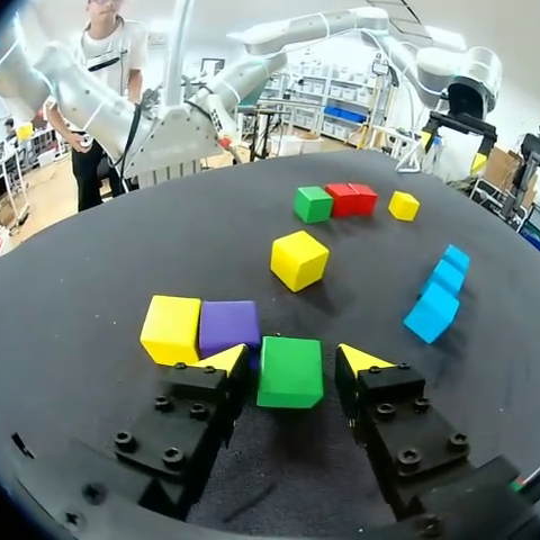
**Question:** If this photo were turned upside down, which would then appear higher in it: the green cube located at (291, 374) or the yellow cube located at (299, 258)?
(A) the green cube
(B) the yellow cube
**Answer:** A

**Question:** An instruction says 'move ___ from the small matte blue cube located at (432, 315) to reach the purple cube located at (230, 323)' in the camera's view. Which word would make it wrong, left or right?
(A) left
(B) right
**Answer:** B

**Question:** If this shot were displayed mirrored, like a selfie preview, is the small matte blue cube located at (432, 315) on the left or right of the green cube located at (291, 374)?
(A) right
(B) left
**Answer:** B

